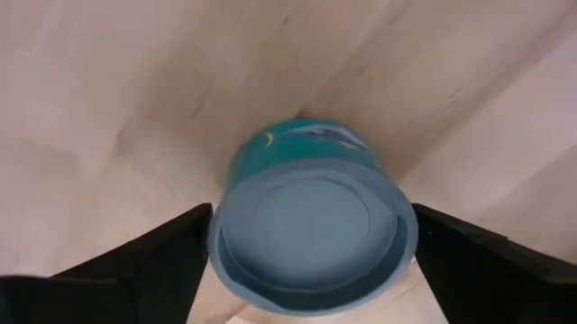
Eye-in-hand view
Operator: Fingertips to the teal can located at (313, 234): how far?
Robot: 0.6 inches
